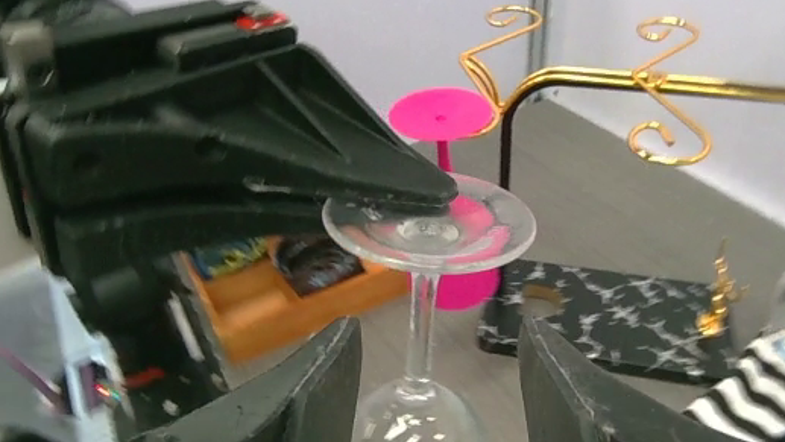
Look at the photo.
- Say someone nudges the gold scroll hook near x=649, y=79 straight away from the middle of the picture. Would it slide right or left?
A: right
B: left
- A: right
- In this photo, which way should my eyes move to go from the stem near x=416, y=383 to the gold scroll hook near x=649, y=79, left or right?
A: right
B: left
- A: right
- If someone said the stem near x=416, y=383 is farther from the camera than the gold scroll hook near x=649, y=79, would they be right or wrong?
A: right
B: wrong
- B: wrong
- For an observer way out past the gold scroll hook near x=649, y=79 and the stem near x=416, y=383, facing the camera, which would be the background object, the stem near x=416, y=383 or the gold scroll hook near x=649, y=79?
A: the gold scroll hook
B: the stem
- B: the stem
